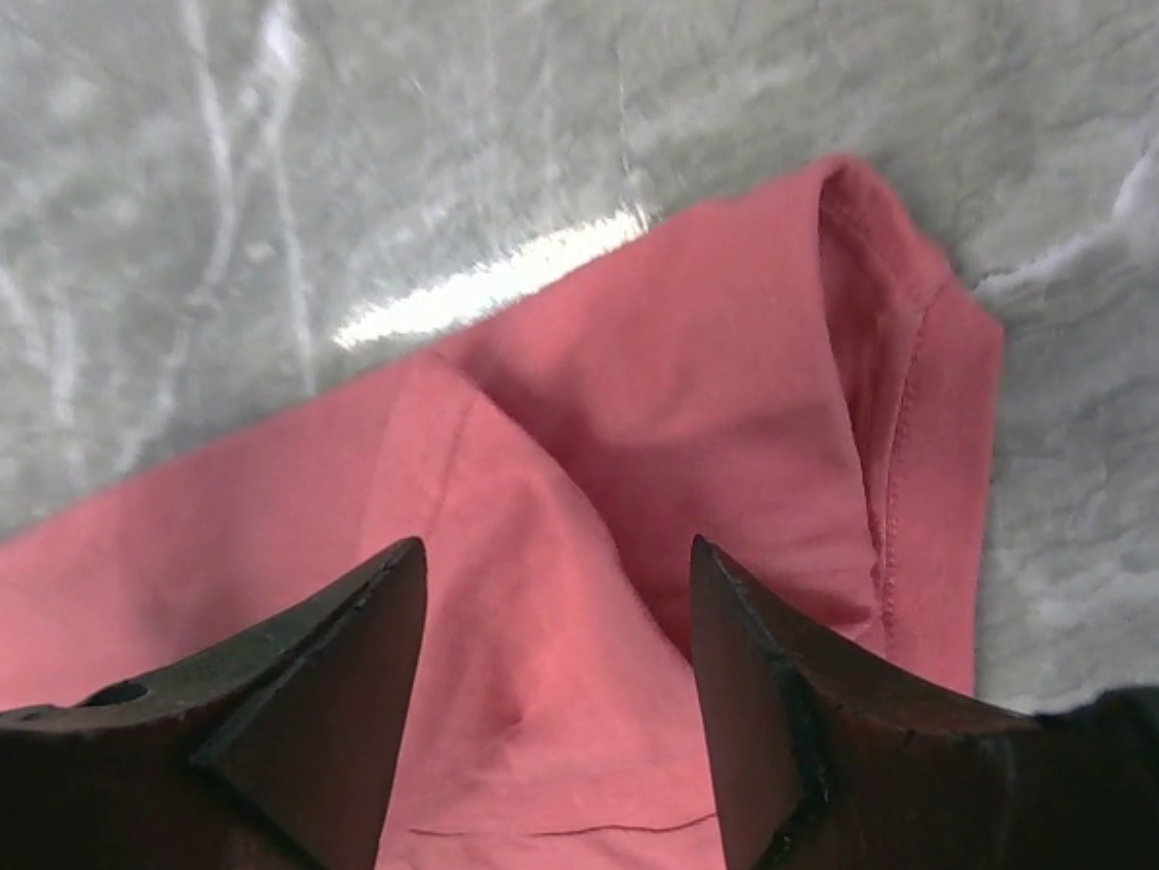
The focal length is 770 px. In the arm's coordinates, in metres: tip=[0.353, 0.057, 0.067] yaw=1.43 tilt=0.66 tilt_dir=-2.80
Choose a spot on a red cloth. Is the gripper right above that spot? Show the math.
Red cloth: pixel (763, 381)
Where the gripper would land: (613, 499)
Gap right in the picture: about 0.034 m
Gap up in the picture: about 0.032 m
Picture right, in the arm's axes = (cos(yaw), sin(yaw)) = (cos(1.43), sin(1.43)) = (0.140, 0.990)
Picture up, in the arm's axes = (-sin(yaw), cos(yaw)) = (-0.990, 0.140)
Move = gap right * picture right + gap up * picture up = 0.034 * (0.140, 0.990) + 0.032 * (-0.990, 0.140) = (-0.027, 0.038) m
Goal = tip + move = (0.353, 0.057) + (-0.027, 0.038) = (0.326, 0.095) m
Distance to move = sqrt((-0.027)^2 + 0.038^2) = 0.047 m
Lined up (within 0.02 m)? 0.047 >= 0.02, so no
